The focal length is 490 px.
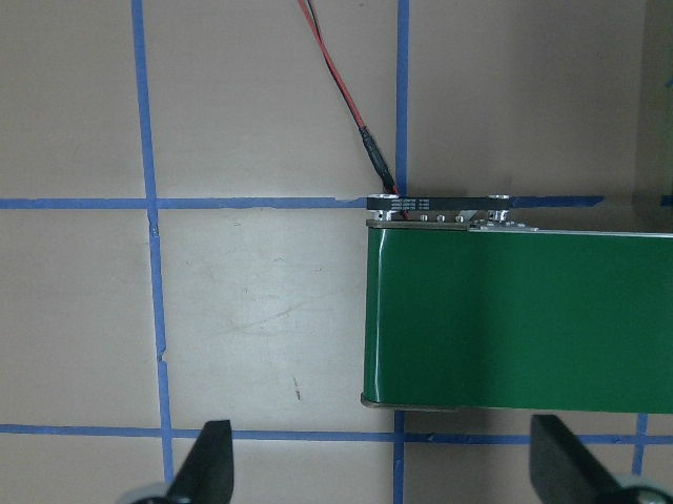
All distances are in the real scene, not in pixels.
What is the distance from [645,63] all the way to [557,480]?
16.91 inches

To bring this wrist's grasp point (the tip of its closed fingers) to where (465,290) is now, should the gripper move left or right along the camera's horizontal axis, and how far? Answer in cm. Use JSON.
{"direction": "right", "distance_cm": 8.9}

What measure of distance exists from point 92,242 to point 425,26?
0.370 meters

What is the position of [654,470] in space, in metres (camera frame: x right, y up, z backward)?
(0.315, -0.217, -0.484)

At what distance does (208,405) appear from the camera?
49.5cm

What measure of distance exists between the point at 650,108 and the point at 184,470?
47.8cm

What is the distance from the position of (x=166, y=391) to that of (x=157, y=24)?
35.1 cm

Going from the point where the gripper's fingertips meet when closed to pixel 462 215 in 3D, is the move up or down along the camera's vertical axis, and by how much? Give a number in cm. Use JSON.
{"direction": "up", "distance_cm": 8.9}

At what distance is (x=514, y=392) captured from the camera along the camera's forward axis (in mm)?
401

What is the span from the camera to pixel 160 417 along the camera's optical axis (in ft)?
1.640

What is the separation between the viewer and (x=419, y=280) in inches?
15.45

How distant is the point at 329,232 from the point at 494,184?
158 mm

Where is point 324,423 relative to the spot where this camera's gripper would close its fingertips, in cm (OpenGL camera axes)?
(-2.7, -11.4, -33.3)

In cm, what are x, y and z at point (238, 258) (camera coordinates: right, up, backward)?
(-9.7, -0.5, -46.9)

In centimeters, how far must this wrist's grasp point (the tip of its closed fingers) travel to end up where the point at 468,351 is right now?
25.7

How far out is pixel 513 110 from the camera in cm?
43.6

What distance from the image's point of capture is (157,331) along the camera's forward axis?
0.484 m

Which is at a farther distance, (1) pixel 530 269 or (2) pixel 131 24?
(2) pixel 131 24

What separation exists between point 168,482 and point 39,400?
158mm

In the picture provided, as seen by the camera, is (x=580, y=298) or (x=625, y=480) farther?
(x=625, y=480)

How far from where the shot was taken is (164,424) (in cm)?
50.1

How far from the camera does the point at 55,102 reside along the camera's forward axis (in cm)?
45.2

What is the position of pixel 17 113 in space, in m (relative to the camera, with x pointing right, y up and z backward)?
(-0.302, 0.132, -0.455)

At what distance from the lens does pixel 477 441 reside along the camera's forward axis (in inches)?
19.22

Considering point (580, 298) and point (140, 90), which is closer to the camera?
point (580, 298)

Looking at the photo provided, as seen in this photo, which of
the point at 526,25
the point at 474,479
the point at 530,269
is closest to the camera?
the point at 530,269

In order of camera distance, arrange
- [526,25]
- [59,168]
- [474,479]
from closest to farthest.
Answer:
1. [526,25]
2. [59,168]
3. [474,479]
